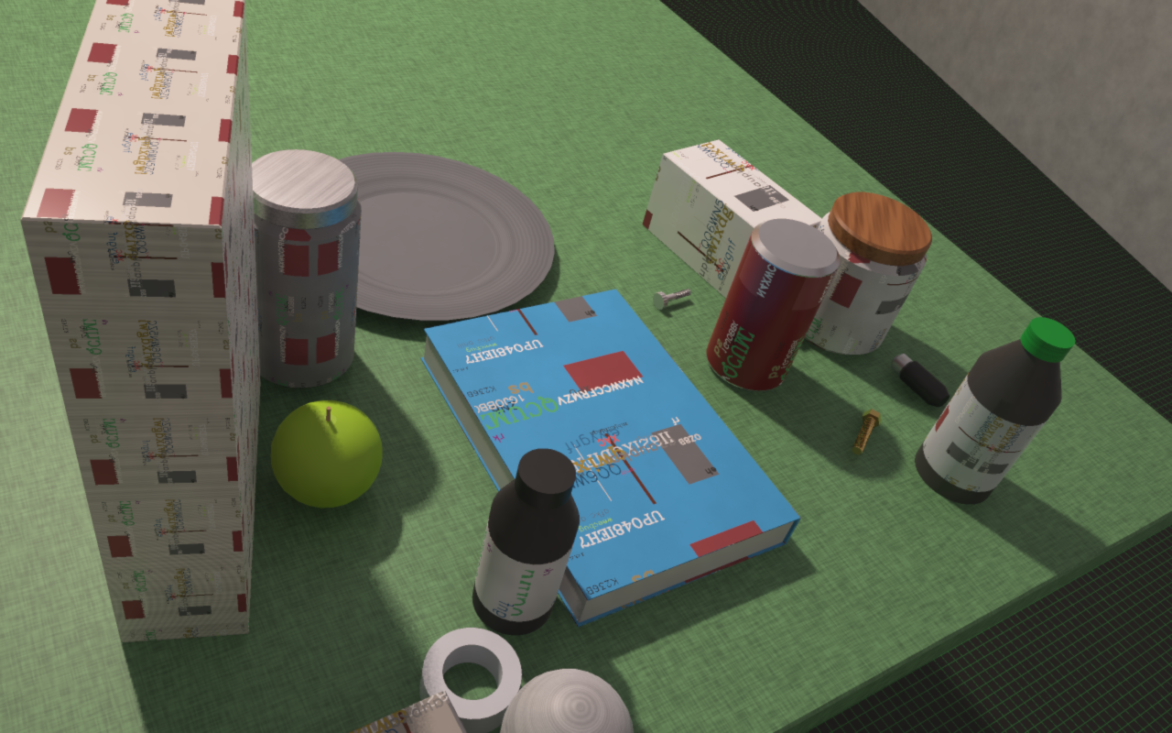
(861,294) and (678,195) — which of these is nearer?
(861,294)

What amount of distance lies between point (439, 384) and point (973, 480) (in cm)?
38.6

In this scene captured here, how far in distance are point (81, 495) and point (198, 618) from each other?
0.406 feet

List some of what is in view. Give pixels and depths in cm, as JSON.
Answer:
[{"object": "bolt", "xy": [665, 299], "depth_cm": 78.9}, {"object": "bottle", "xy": [995, 414], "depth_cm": 64.9}]

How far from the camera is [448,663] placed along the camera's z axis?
524 millimetres

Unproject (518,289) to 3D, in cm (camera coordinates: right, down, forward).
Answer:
(-5.3, -6.0, 75.8)

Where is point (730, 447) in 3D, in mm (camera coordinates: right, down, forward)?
(98, 55, 656)

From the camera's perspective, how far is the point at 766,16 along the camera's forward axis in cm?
366.0

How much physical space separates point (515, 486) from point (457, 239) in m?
0.359

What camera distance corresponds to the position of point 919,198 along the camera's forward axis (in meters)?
2.866

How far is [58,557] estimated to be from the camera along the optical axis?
53.1 centimetres

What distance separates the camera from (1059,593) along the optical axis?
6.053 feet

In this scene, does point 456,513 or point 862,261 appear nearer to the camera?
point 456,513

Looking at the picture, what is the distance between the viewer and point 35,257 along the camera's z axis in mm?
333

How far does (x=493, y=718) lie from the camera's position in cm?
49.9

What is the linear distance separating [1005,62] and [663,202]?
9.572ft

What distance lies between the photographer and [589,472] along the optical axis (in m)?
0.614

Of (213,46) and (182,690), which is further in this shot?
(182,690)
